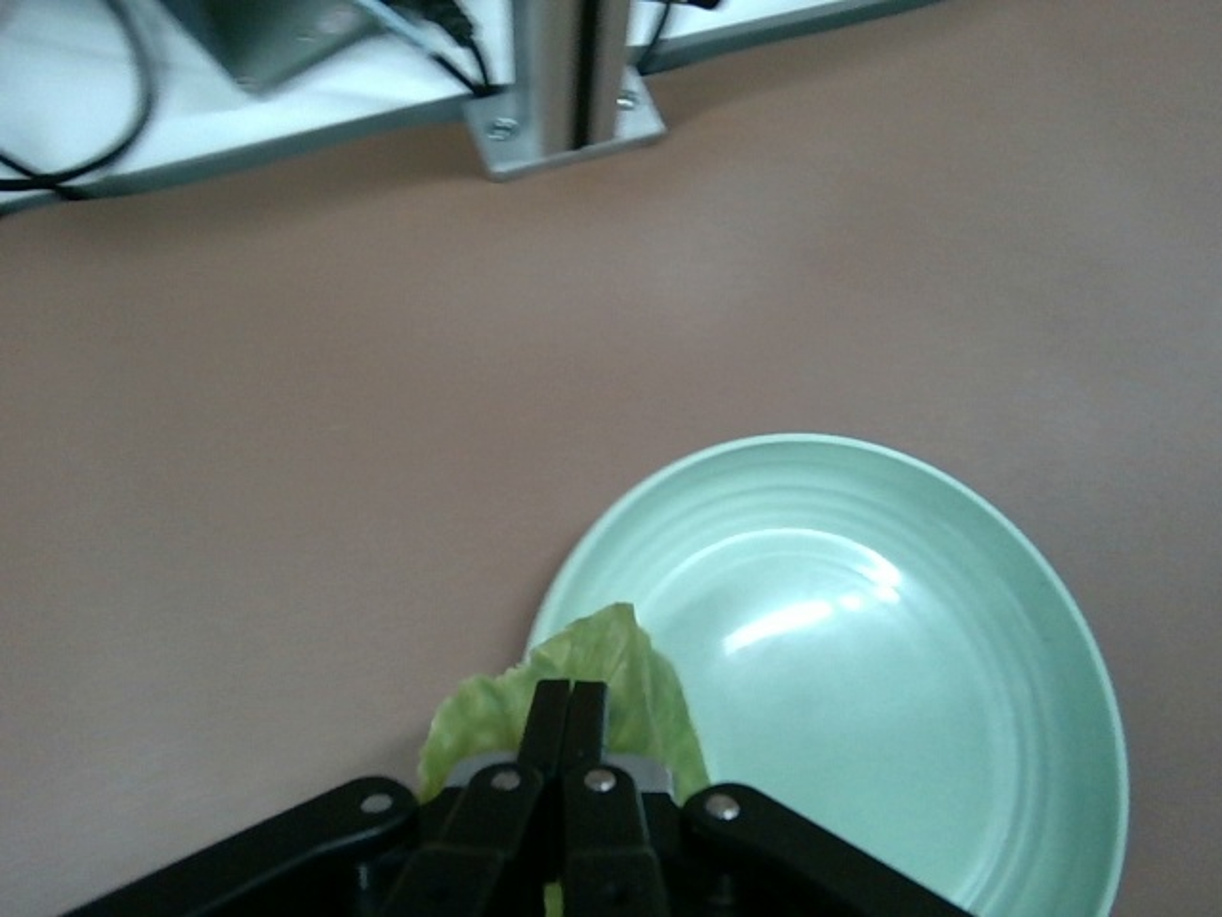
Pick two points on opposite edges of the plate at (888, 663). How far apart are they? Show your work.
Real size ≈ 19.0 cm
Edges: (608, 513), (1126, 779)
Size in pixels = √((1126 - 608)² + (779 - 513)²) = 582 px
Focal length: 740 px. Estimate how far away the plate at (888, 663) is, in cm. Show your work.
Depth = focal length · real size / size in pixels = 740 · 19.0 / 582 = 24.2 cm
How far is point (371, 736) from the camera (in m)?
0.245
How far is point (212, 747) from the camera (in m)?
0.239
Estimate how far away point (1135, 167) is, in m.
0.358
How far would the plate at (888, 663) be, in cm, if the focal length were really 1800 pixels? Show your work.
Depth = focal length · real size / size in pixels = 1800 · 19.0 / 582 = 58.8 cm
